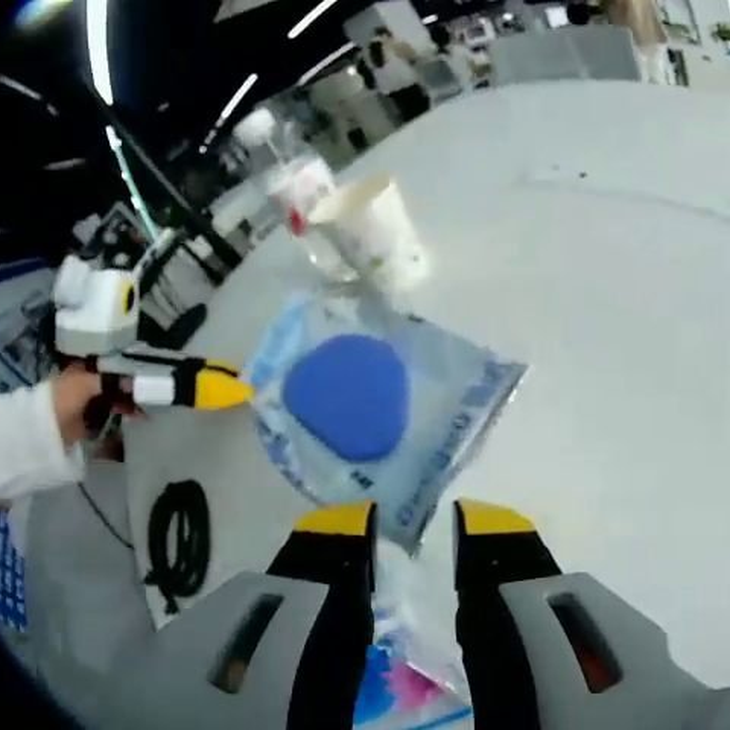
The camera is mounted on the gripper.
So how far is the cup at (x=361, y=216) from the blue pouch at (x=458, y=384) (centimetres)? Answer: Approximately 12.0 centimetres.
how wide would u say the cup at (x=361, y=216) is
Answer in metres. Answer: roughly 0.055 metres
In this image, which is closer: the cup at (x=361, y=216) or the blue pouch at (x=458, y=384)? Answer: the blue pouch
